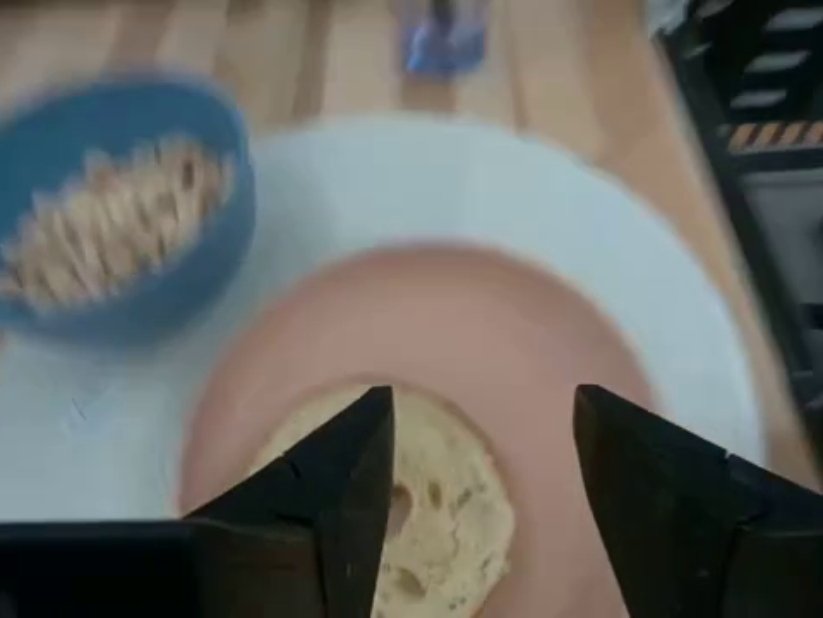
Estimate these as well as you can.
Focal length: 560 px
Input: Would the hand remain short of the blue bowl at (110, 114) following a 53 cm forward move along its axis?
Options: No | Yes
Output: No
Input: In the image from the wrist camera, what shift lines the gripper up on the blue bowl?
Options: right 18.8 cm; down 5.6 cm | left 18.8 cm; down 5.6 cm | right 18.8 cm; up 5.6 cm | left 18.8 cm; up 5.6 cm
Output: left 18.8 cm; up 5.6 cm
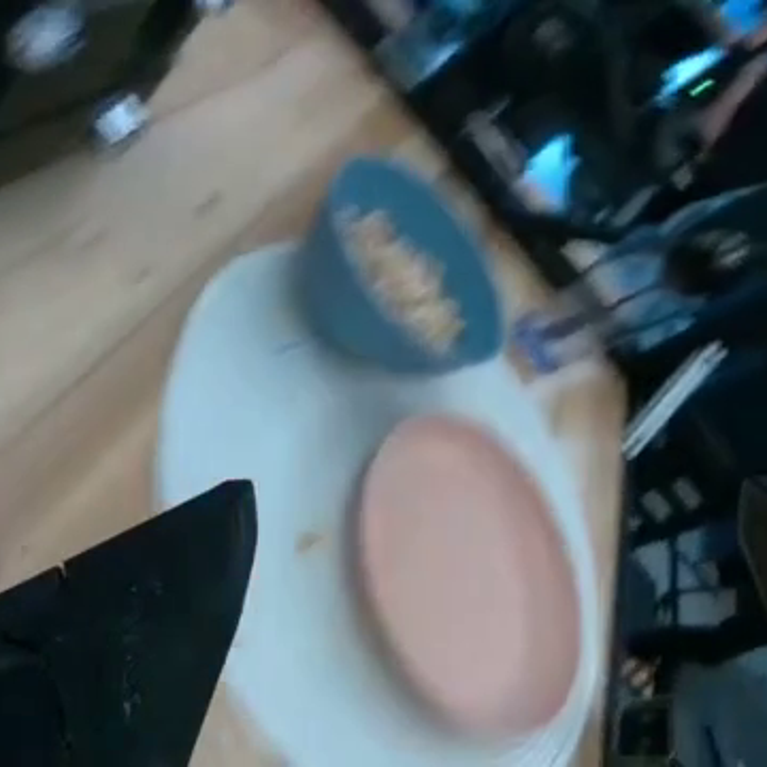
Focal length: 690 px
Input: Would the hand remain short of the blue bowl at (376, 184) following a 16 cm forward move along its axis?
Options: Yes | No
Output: Yes
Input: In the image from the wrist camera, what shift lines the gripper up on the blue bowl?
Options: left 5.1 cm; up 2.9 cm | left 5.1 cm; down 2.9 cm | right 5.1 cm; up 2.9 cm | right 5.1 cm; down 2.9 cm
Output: left 5.1 cm; up 2.9 cm
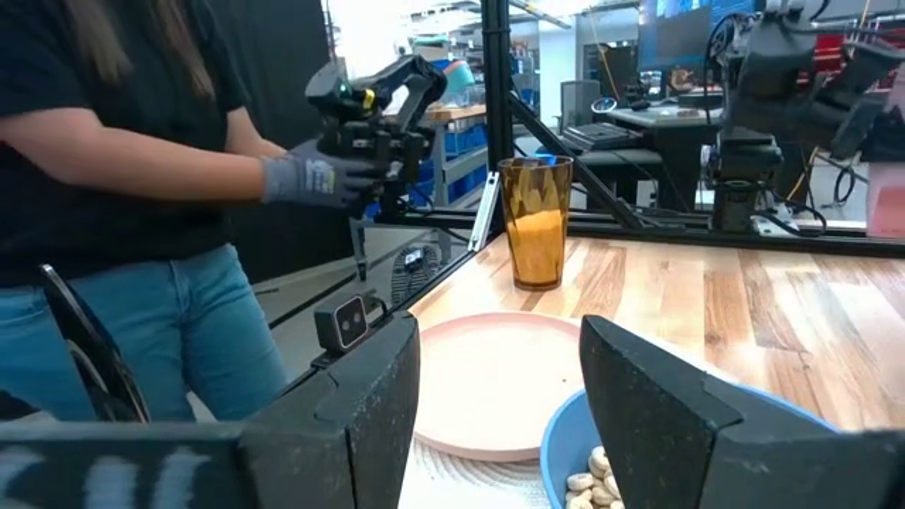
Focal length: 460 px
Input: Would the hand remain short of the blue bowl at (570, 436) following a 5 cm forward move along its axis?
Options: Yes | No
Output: Yes
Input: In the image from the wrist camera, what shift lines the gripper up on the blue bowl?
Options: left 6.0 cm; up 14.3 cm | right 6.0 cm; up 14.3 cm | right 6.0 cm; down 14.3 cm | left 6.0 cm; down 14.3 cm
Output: right 6.0 cm; down 14.3 cm
